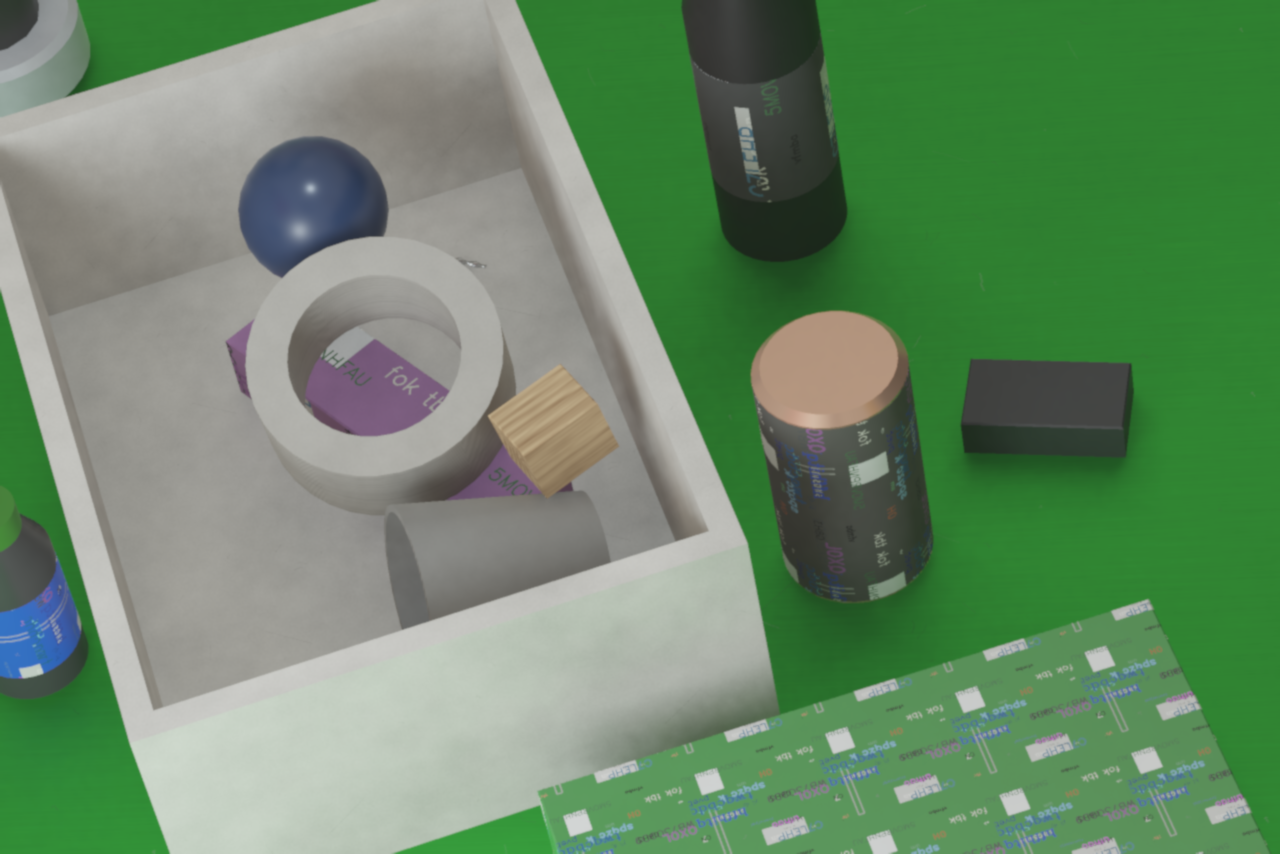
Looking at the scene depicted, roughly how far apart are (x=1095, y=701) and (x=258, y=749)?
0.339 m

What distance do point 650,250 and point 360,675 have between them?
36.9cm

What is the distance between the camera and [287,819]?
1843mm

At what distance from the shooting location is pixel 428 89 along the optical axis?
82.09 inches

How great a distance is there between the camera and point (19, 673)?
1.950 meters

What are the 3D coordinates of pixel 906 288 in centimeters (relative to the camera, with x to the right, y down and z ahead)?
(12.2, -6.4, 205.3)

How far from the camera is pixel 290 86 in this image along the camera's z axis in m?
2.059

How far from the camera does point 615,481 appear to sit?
1996 millimetres

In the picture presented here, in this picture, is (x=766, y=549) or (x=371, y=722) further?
(x=766, y=549)

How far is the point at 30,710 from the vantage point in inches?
77.12

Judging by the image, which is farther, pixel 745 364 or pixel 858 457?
pixel 745 364

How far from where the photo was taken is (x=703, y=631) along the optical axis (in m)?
1.836

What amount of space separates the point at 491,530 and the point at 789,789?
178 millimetres

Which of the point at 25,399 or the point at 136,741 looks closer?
the point at 136,741

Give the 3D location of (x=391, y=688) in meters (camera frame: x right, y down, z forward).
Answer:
(-0.100, 0.105, 1.805)

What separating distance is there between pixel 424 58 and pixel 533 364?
152mm

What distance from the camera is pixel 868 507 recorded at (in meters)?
1.883
